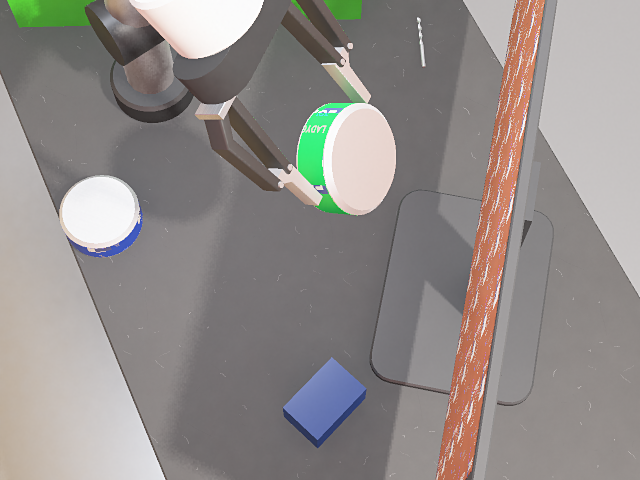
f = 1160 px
Question: Please determine how far apart pixel 36,23 and the block at pixel 324,402 are. Measure in meters. No need to be exact.
Answer: roughly 0.6 meters

Question: Quick one: depth of the block at pixel 324,402? Measure in meters. No need to be exact.
Answer: roughly 1.1 meters

Question: whats closer to the camera the monitor at pixel 444,266 or the can at pixel 347,157
Answer: the can

